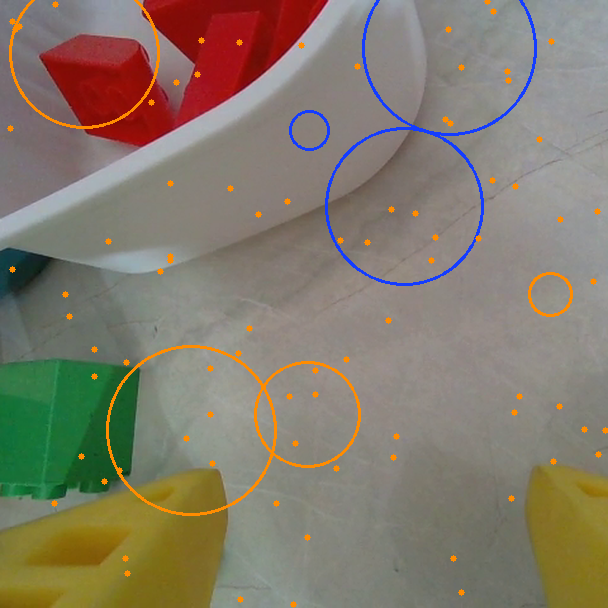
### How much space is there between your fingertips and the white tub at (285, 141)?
7.9 centimetres

